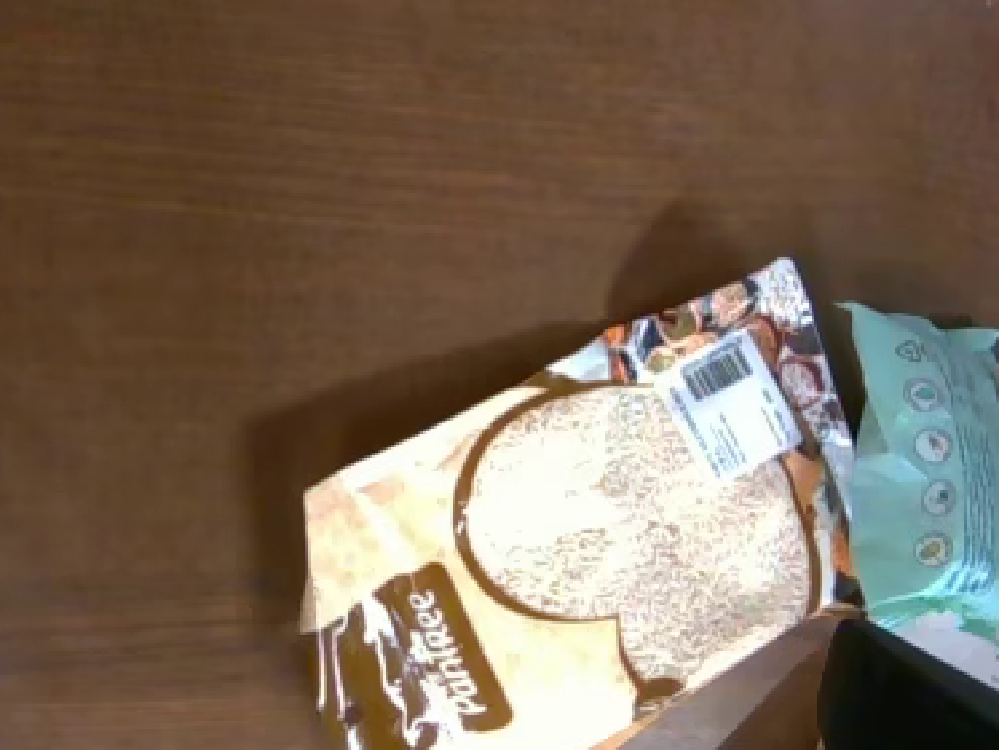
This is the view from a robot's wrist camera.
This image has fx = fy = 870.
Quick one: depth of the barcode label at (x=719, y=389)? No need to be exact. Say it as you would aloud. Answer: Thirty-three centimetres.
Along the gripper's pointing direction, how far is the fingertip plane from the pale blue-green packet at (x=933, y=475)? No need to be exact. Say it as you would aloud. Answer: Nineteen centimetres.
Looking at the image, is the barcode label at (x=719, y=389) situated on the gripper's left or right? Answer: Right.
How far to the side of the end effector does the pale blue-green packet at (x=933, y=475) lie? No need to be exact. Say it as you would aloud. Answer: Right: nineteen centimetres.
